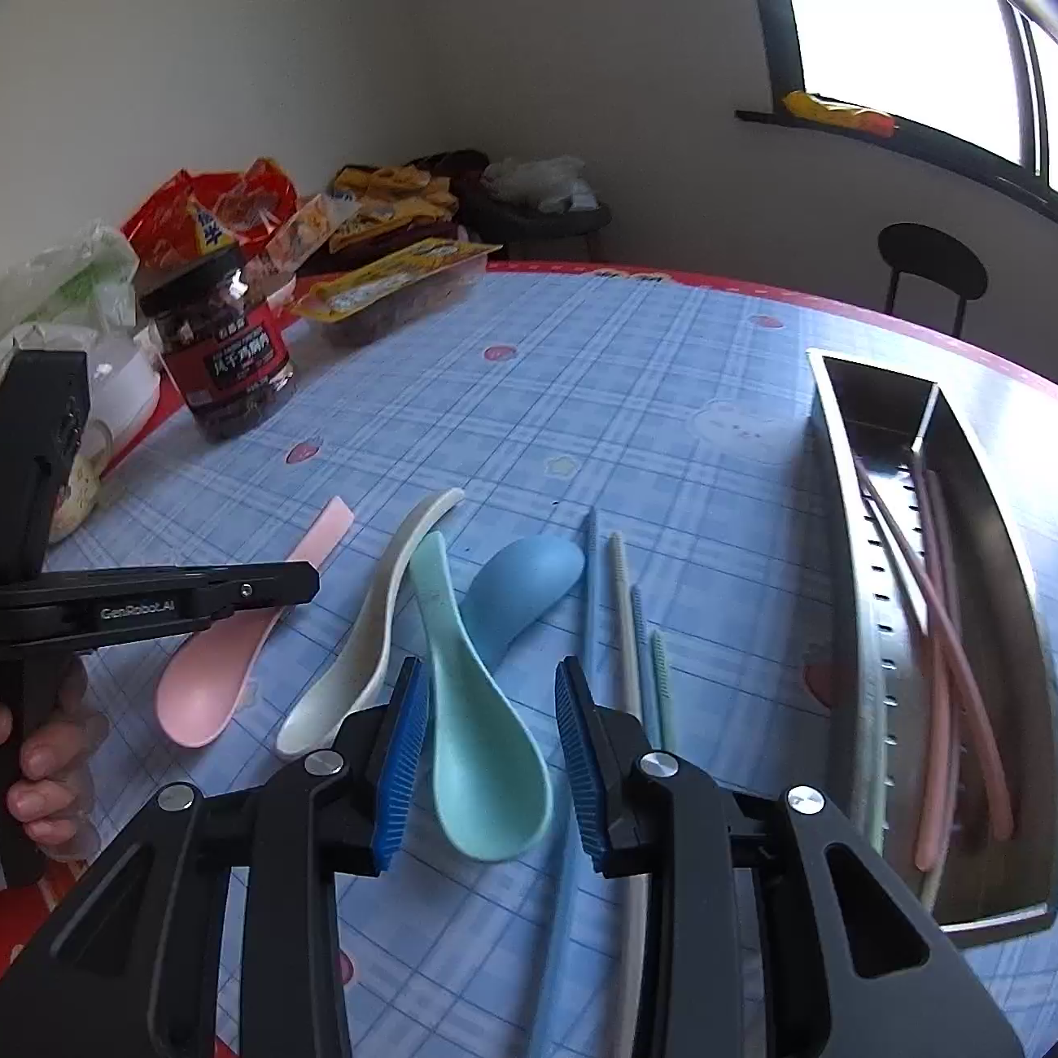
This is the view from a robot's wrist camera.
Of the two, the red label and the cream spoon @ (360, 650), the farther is the red label.
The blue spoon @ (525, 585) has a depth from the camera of 192 millimeters.
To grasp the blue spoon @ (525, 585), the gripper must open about 32 millimeters.
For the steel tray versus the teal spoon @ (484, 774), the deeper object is the steel tray.
